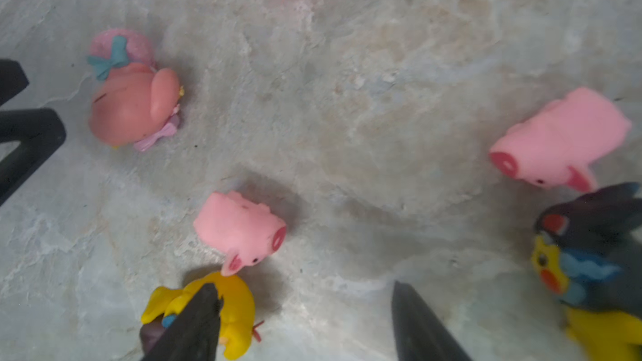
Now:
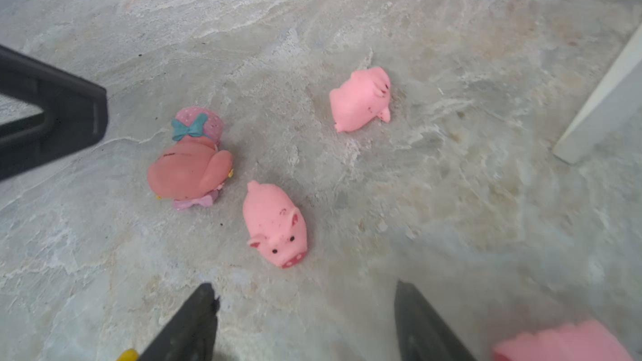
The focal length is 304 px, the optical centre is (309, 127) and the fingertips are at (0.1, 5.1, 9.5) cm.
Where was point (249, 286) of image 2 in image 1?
[247, 189]
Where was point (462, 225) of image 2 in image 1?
[438, 47]
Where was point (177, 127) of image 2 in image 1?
[97, 64]
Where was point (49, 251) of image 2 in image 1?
[35, 241]
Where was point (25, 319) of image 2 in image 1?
[47, 304]
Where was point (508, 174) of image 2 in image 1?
out of view
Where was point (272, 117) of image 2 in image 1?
[203, 11]
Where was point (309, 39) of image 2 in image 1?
out of view
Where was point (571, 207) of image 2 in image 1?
out of view
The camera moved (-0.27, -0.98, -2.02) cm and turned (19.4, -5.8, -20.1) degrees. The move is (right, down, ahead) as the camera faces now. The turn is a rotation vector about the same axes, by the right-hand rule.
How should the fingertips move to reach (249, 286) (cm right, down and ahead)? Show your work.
Match in image 1: (247, 189)
Lens distortion: small, but non-square pixels can throw off triangulation
Depth by eye ≈ 18.1 cm
Right of the camera ≈ -3.6 cm
Down from the camera ≈ 8.8 cm
Offset = (right, down, depth) - fingertips = (-3.6, 8.8, 18.1) - (0.1, 5.1, 9.5) = (-3.7, 3.7, 8.6) cm
Between the fingers? no
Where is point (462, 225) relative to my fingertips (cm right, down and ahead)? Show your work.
Match in image 1: (438, 47)
Lens distortion: small, but non-square pixels can throw off triangulation
Depth by eye ≈ 17.2 cm
Right of the camera ≈ 8.7 cm
Down from the camera ≈ 5.2 cm
Offset = (right, down, depth) - fingertips = (8.7, 5.2, 17.2) - (0.1, 5.1, 9.5) = (8.6, 0.1, 7.7) cm
Between the fingers? no
